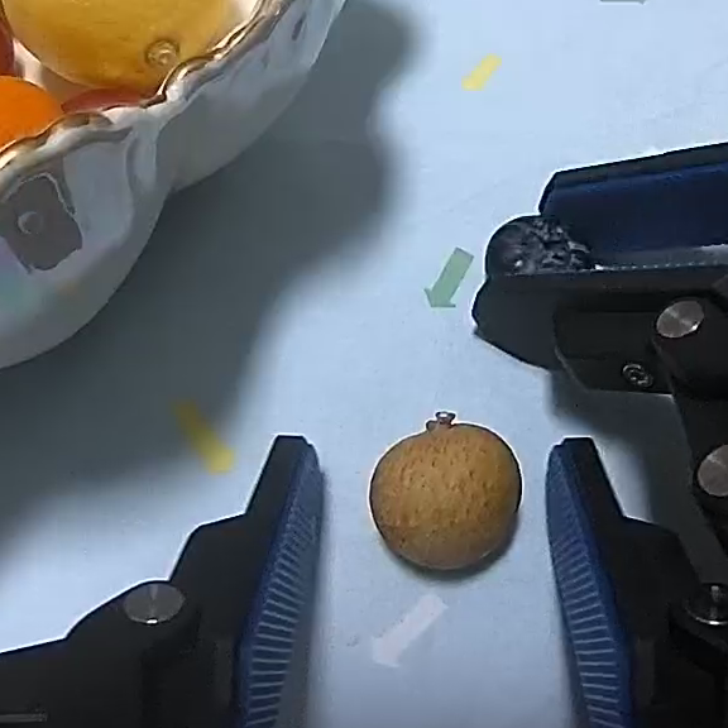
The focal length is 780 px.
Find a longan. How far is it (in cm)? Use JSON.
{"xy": [445, 498], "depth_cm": 10.8}
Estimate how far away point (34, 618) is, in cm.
10.7
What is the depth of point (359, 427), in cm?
13.3
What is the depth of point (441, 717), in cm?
10.2
